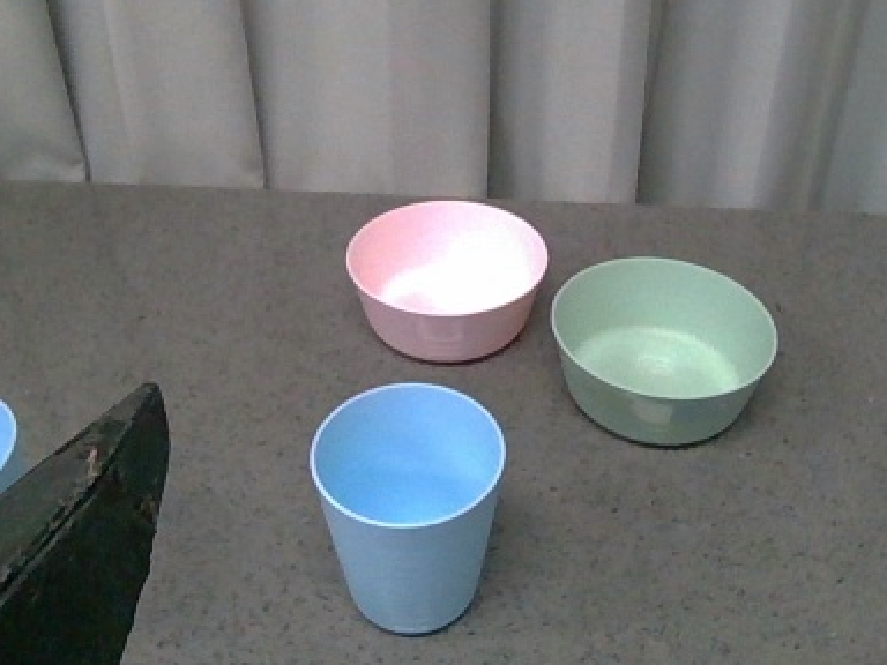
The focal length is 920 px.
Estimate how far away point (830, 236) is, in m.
0.659
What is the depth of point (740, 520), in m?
0.437
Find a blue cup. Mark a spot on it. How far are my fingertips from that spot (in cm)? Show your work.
Where the fingertips would meet: pixel (524, 409), depth: about 10.0 cm
Blue cup: pixel (412, 456), depth: about 41.4 cm
Forward = object depth - fingertip depth = 41.4 - 10.0 = 31.4 cm
Right of the fingertips: about -2.6 cm
Down from the fingertips: about 9.2 cm
Distance = sqrt(forward^2 + right^2 + down^2) = sqrt(31.4^2 + (-2.6)^2 + 9.2^2) = 32.8 cm
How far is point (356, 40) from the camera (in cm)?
64.5
